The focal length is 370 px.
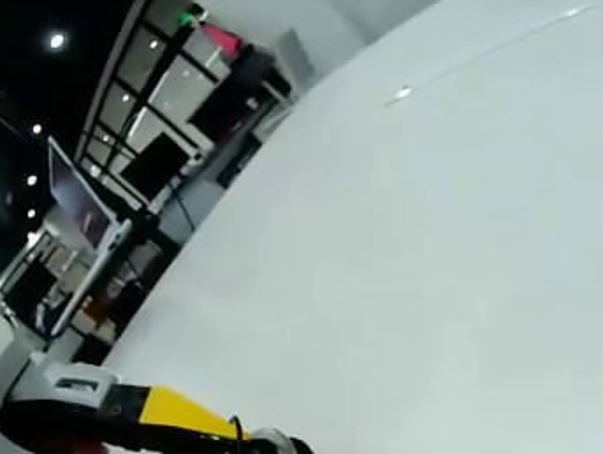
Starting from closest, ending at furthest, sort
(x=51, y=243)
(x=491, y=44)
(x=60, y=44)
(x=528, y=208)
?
1. (x=528, y=208)
2. (x=491, y=44)
3. (x=60, y=44)
4. (x=51, y=243)

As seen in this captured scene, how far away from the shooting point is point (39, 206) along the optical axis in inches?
154.45

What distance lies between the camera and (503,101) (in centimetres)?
23.7

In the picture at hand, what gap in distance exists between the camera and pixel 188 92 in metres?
3.38

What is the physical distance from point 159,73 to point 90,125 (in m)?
1.19

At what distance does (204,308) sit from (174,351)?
0.173 ft

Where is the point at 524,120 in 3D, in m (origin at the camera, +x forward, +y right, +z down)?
(0.201, 0.145, -0.072)

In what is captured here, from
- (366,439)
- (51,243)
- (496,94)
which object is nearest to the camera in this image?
(366,439)

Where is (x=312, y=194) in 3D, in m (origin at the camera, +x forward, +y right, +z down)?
(0.380, 0.011, -0.033)

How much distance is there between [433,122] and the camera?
11.71 inches

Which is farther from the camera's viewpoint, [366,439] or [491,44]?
[491,44]

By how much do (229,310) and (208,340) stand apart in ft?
0.10

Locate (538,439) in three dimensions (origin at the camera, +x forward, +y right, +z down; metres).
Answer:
(0.080, 0.074, 0.057)

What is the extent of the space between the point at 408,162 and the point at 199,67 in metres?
3.30

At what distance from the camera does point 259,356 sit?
0.22 m

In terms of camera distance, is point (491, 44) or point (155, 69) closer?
point (491, 44)

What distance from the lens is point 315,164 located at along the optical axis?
1.491 ft

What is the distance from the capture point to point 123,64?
327.1 cm

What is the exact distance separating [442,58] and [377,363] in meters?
0.40

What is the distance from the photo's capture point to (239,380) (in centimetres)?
21.4

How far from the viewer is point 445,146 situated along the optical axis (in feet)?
0.82

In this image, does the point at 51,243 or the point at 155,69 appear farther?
the point at 51,243

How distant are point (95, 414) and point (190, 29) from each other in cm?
342.7
